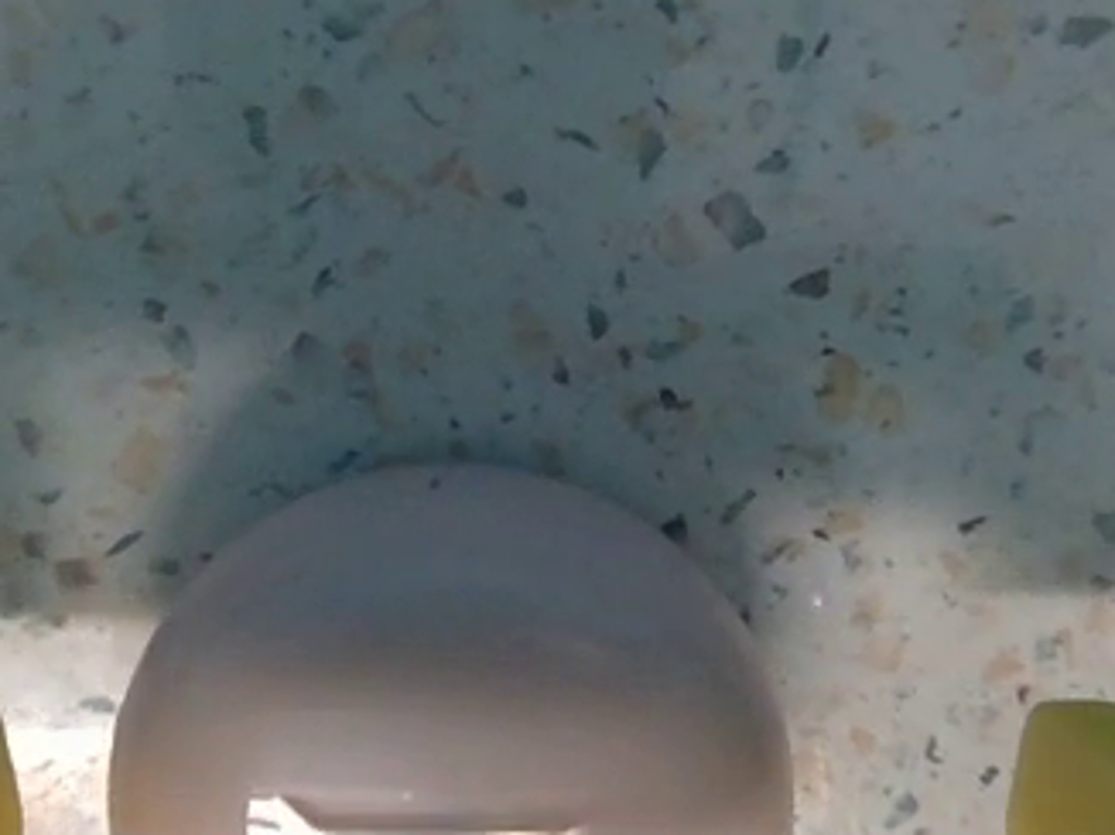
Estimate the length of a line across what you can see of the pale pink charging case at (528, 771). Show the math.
Physical span ≈ 4.8 cm
Edge pixels: (111, 771), (788, 771)
Span in pixels = 788 - 111 = 677 px
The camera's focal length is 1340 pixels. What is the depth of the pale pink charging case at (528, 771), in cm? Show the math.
Distance from the camera = focal length · physical span / span in pixels = 1340 · 4.8 / 677 = 9.5 cm
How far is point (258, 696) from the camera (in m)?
0.088
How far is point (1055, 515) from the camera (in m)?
0.105
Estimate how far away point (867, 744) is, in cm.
11.0
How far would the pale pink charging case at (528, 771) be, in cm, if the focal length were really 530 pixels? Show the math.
Distance from the camera = focal length · physical span / span in pixels = 530 · 4.8 / 677 = 3.8 cm
